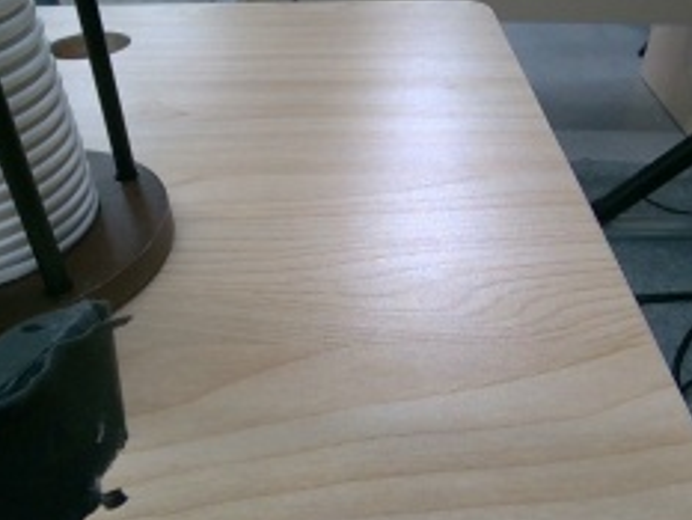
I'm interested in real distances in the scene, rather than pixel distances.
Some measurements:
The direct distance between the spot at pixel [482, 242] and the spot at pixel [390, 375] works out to 71 millimetres.
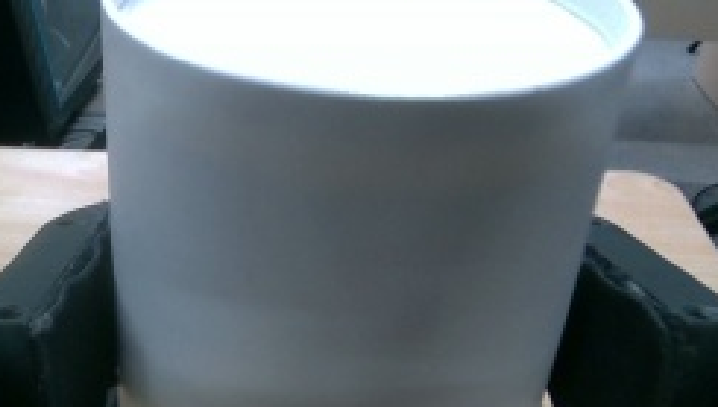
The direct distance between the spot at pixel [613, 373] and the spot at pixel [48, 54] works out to 1652 millimetres.
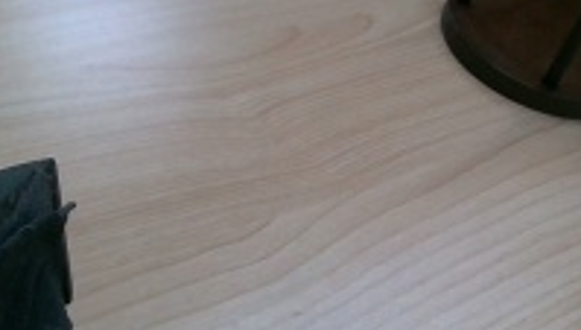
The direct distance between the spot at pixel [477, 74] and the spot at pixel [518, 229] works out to 90 millimetres.
